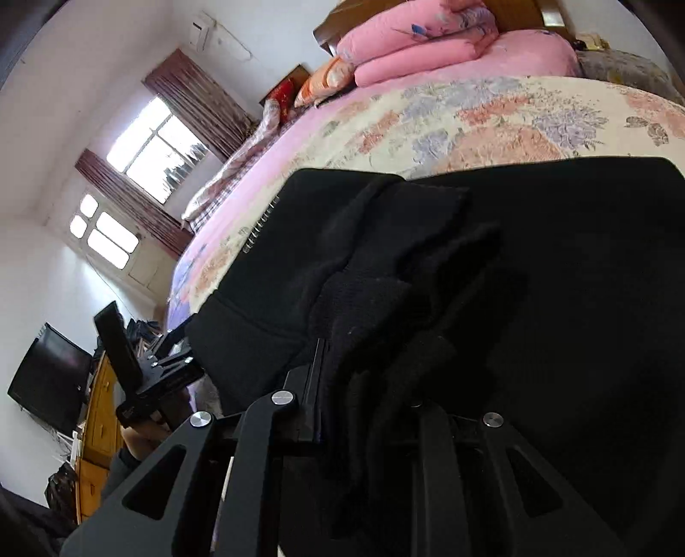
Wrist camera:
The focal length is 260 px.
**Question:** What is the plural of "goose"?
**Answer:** geese

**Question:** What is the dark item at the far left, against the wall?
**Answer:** a television

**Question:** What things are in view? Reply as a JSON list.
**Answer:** ["bed", "bedding", "pillow", "black cloth", "window", "curtains", "television", "wooden cabinet", "door", "gripper"]

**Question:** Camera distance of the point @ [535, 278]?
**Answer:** 10.6 cm

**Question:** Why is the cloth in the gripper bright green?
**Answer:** It isn't green; it's black.

